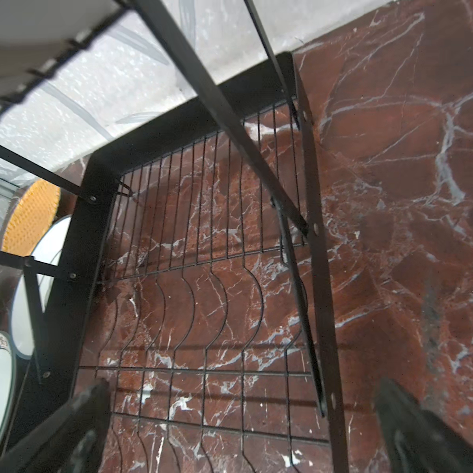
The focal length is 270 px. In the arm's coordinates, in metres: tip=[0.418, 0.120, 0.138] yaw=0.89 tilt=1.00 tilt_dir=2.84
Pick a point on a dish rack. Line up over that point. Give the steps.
Dish rack: at (219, 358)
Going straight down, the gripper lands at: (329, 380)
Error right in the picture ≈ -0.097 m
Error up in the picture ≈ 0.015 m
Picture right, in the arm's axes = (cos(yaw), sin(yaw)) = (cos(0.89), sin(0.89)) = (0.629, 0.777)
Picture up, in the arm's axes = (-sin(yaw), cos(yaw)) = (-0.777, 0.629)
Move = error right × picture right + error up × picture up = -0.097 × (0.629, 0.777) + 0.015 × (-0.777, 0.629) = (-0.073, -0.066) m
Goal = tip + move = (0.418, 0.120) + (-0.073, -0.066) = (0.345, 0.054) m
Length of the move = √((-0.073)² + (-0.066)²) = 0.098 m
Lined up before the move (within 0.02 m)? 0.098 ≥ 0.02, so no
